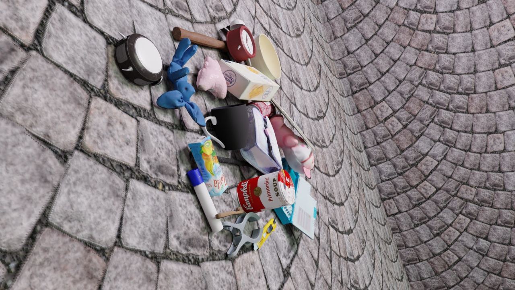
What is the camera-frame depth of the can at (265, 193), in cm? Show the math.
Opposite edges: (238, 199), (294, 185)
Physical size parallel to the image plane: about 14.0 cm
Apparent size = sqrt((294 - 238)^2 + (199 - 185)^2) = 58 px
Focal length: about 370 px
Distance from the camera = focal length * physical size / apparent size = 370 * 14.0 / 58 = 89.3 cm
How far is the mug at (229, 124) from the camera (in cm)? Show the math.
Opposite edges: (227, 105), (227, 150)
Physical size parallel to the image plane: about 10.4 cm
Apparent size = 150 - 105 = 45 px
Distance from the camera = focal length * physical size / apparent size = 370 * 10.4 / 45 = 85.5 cm
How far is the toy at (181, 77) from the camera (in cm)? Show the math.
Opposite edges: (189, 38), (197, 124)
Physical size parallel to the image plane: about 17.3 cm
Apparent size = sqrt((197 - 189)^2 + (124 - 38)^2) = 86 px
Distance from the camera = focal length * physical size / apparent size = 370 * 17.3 / 86 = 74.4 cm
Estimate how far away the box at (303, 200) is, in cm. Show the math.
Opposite edges: (282, 158), (312, 239)
Physical size parallel to the image plane: about 26.7 cm
Apparent size = sqrt((312 - 282)^2 + (239 - 158)^2) = 86 px
Distance from the camera = focal length * physical size / apparent size = 370 * 26.7 / 86 = 114.9 cm
